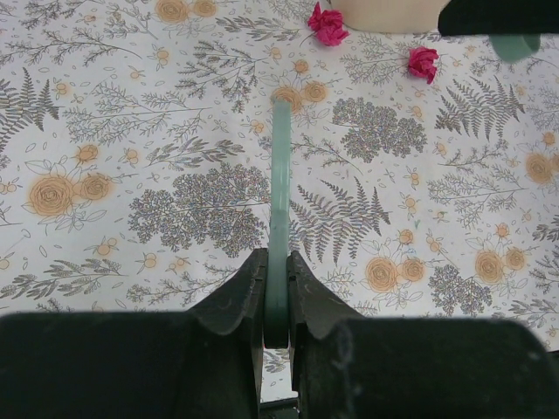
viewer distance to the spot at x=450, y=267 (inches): 16.2
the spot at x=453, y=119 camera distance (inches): 18.2
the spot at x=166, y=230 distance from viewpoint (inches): 14.1
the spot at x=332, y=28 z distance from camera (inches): 17.0
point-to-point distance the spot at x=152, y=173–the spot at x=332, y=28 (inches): 11.3
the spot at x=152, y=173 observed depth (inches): 14.5
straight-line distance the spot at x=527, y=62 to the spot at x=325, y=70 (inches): 13.0
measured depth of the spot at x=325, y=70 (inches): 17.4
